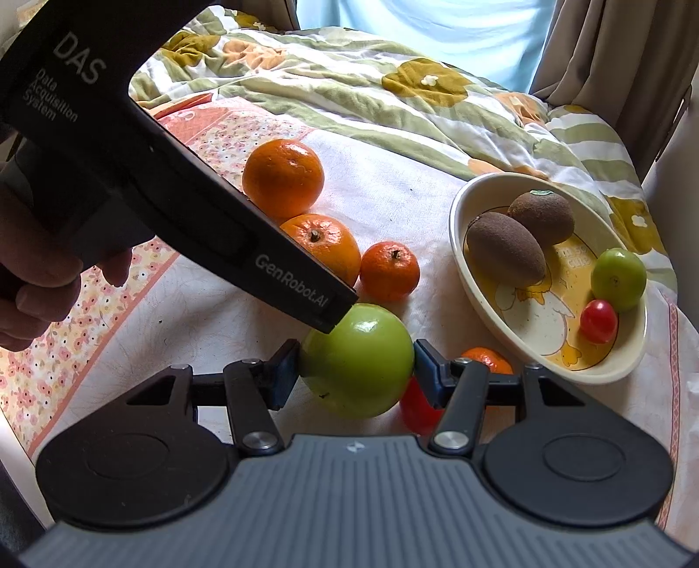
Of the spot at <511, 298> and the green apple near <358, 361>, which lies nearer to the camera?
The green apple near <358, 361>
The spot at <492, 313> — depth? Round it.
18 centimetres
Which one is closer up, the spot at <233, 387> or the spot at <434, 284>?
The spot at <233, 387>
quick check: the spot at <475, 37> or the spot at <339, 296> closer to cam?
The spot at <339, 296>
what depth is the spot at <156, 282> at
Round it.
20 centimetres
